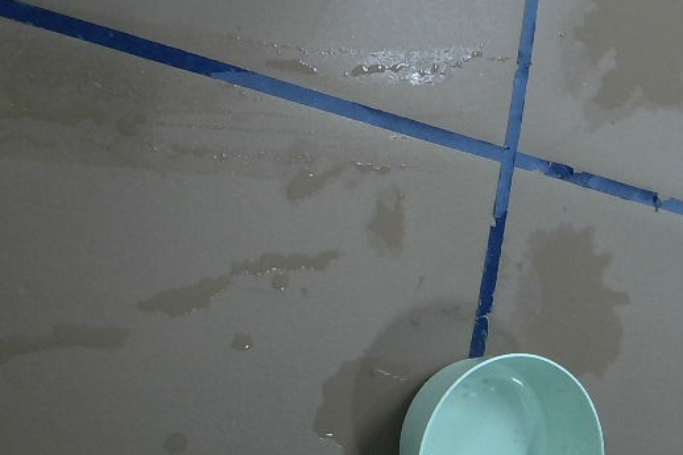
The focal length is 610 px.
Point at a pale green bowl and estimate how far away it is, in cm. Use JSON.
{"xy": [509, 422], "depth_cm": 37.2}
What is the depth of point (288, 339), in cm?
33.8
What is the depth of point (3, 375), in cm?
29.2
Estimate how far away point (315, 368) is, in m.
0.343
